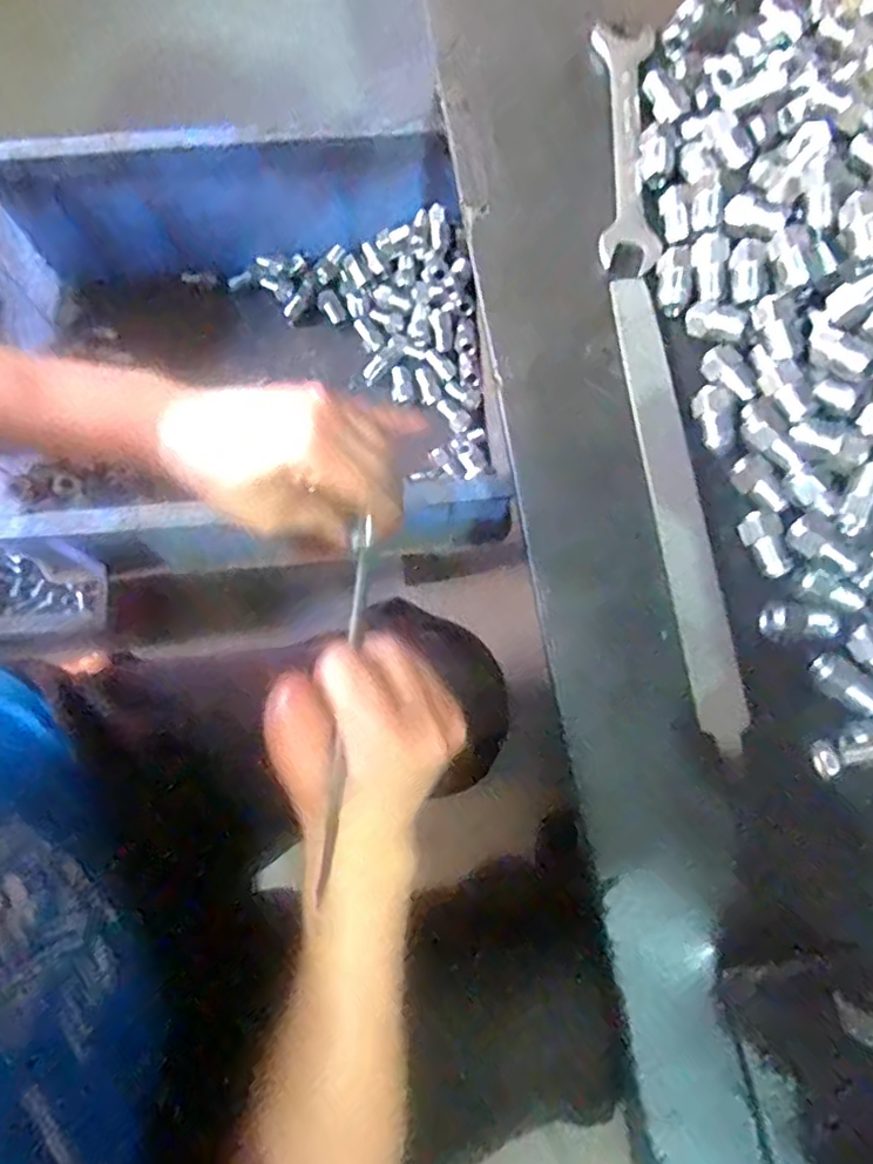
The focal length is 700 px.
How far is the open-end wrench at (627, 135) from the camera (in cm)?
41.6
